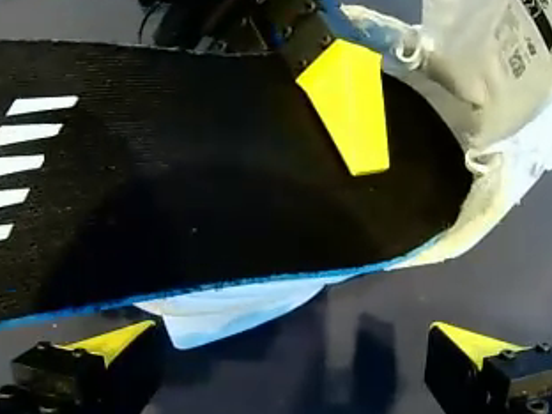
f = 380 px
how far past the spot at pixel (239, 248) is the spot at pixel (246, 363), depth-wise Something like 10.1cm.
